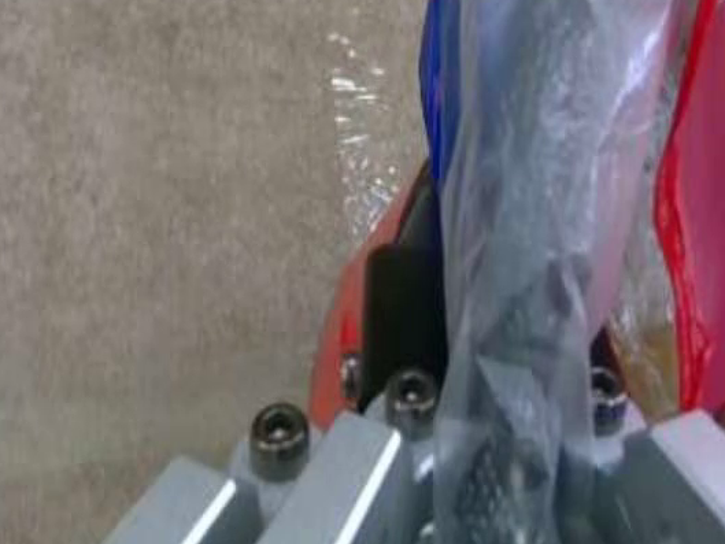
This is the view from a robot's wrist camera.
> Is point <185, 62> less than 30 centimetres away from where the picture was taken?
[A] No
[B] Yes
A
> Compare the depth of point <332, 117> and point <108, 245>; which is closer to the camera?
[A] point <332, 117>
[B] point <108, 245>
B
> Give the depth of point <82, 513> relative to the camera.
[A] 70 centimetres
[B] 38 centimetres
B
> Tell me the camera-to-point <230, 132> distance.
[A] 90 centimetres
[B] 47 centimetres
B
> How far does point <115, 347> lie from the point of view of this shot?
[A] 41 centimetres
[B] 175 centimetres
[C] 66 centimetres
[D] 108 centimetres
A
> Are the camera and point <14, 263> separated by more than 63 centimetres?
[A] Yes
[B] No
B
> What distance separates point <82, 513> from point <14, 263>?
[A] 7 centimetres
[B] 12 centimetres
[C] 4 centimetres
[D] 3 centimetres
B
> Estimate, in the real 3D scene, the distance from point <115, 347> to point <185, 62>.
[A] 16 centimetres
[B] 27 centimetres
A
